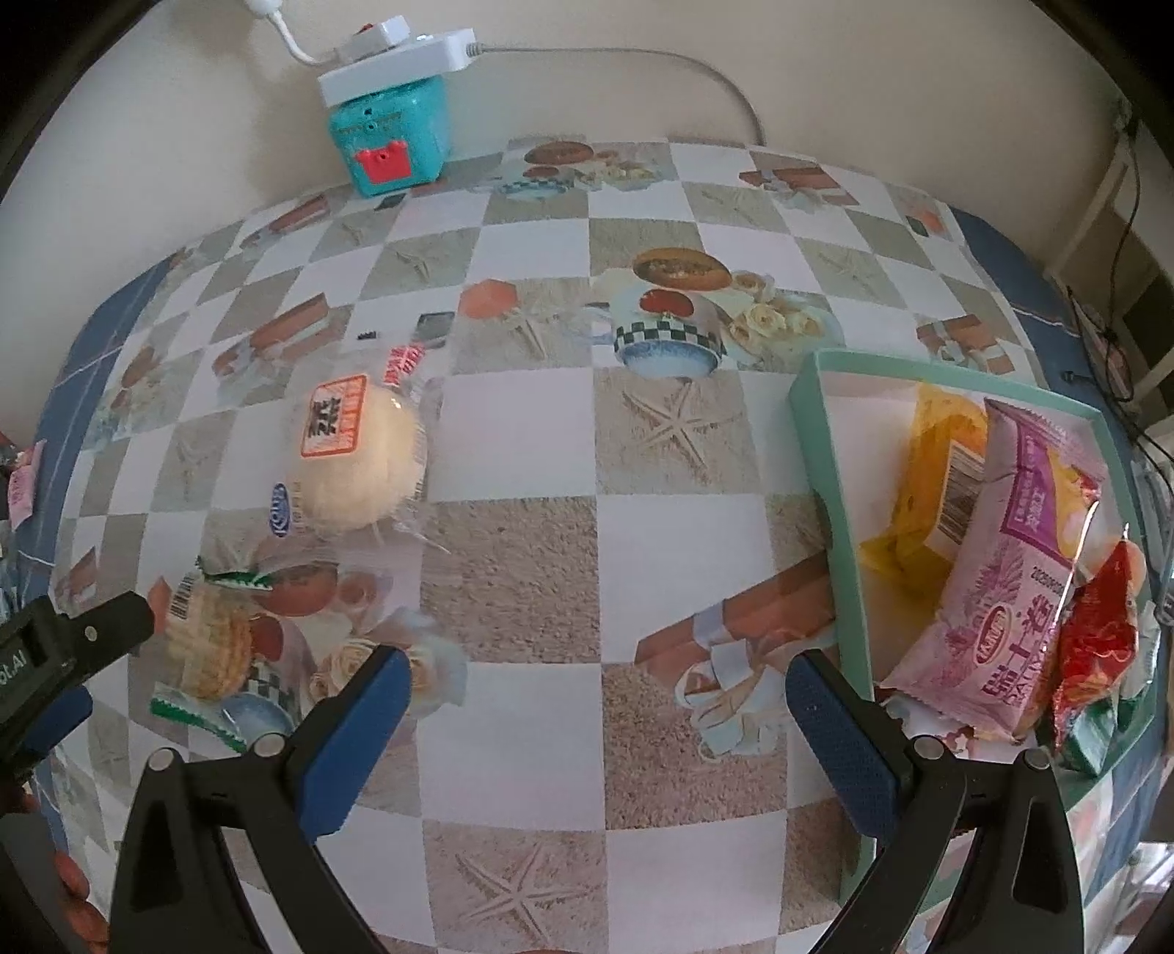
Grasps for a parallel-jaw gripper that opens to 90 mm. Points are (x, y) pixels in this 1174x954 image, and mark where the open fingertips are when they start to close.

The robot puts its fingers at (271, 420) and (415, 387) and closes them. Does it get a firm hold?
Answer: No

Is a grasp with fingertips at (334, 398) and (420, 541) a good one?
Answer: Yes

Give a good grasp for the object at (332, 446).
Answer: [[279, 541], [459, 426]]

